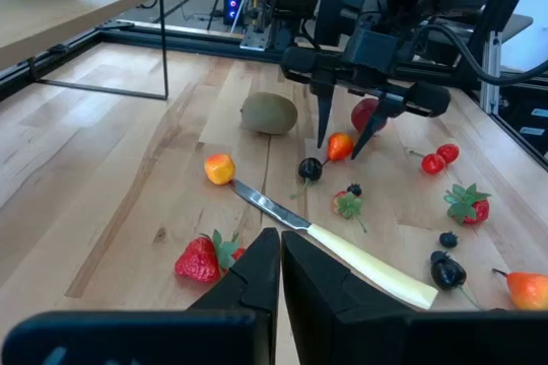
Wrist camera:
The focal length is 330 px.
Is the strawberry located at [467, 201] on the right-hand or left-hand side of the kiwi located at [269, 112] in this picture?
right

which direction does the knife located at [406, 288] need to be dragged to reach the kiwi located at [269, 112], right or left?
left

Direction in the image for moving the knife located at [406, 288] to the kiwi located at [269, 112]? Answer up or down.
up

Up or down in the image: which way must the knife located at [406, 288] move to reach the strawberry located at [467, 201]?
up

